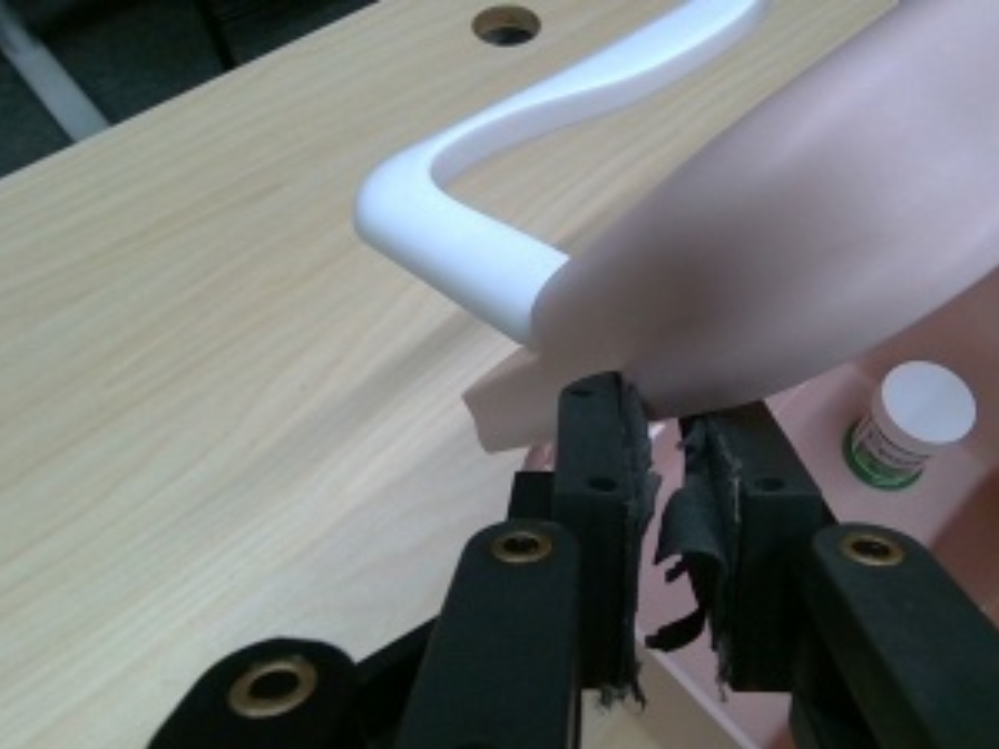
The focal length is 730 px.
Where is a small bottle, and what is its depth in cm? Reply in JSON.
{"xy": [917, 422], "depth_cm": 30.4}
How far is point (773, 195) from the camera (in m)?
0.076
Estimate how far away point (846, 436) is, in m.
0.360
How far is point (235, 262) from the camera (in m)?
0.404
